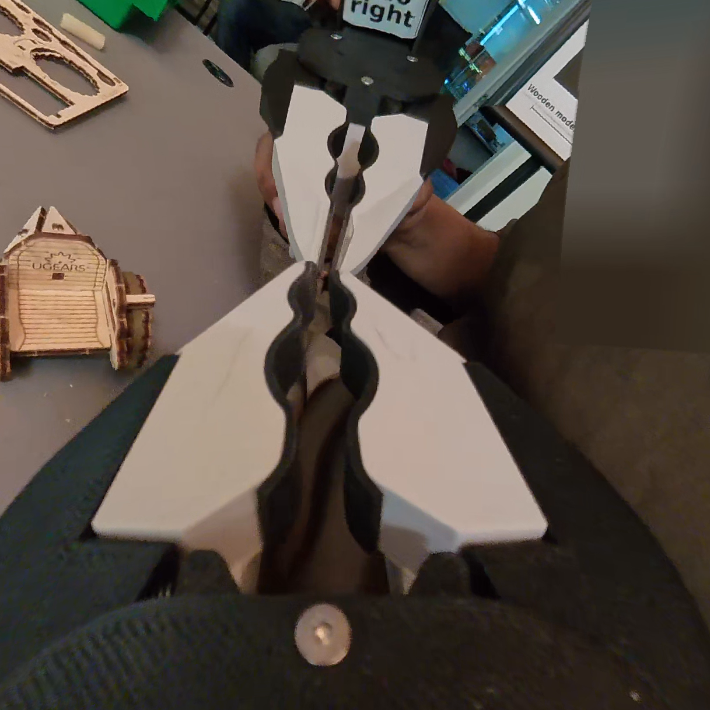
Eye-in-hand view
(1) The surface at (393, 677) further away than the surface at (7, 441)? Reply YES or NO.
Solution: NO
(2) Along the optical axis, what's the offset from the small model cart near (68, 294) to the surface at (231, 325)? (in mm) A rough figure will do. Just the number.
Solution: -40
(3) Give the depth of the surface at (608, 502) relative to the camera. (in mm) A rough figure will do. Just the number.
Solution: 72
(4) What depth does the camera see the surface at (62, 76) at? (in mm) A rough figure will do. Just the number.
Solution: 243
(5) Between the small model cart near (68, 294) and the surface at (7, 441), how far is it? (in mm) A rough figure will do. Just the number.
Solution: 46
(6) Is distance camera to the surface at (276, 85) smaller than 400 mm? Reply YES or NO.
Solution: YES
